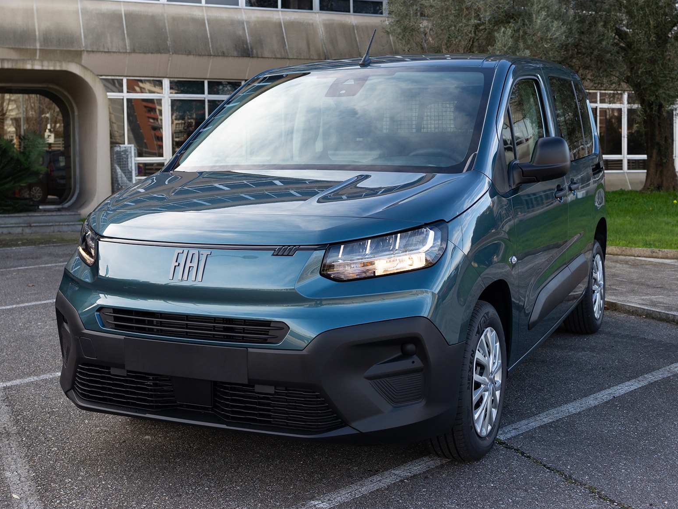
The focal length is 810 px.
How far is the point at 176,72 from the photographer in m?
20.9

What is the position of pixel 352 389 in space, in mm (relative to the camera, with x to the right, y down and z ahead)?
(48, 495, 2956)

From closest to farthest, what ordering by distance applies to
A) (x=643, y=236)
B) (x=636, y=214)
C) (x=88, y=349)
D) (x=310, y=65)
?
1. (x=88, y=349)
2. (x=310, y=65)
3. (x=643, y=236)
4. (x=636, y=214)

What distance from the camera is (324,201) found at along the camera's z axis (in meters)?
3.31

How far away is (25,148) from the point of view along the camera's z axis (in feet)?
61.1

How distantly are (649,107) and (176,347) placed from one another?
19.6 m

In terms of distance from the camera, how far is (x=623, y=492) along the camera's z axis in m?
3.30

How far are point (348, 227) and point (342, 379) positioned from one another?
573 mm

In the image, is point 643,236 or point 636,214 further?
point 636,214

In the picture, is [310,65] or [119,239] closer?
[119,239]

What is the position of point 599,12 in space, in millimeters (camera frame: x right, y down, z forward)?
(5860, -5445, 18169)

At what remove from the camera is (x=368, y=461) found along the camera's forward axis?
3608 millimetres

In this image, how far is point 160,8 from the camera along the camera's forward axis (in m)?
20.5

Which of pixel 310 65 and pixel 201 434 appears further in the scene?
pixel 310 65

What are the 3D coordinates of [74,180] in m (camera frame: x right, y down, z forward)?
(-7.08, -1.99, 21.54)

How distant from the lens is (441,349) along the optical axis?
10.1 feet

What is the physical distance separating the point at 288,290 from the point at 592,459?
5.61 ft

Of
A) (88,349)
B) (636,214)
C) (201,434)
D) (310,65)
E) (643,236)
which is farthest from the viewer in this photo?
(636,214)

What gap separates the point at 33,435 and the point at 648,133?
2093 centimetres

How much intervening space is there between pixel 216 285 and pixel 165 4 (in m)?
19.2

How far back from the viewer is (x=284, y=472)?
3.48 m

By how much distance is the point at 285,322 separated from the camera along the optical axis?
2932 mm

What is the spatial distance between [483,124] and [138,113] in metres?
18.4
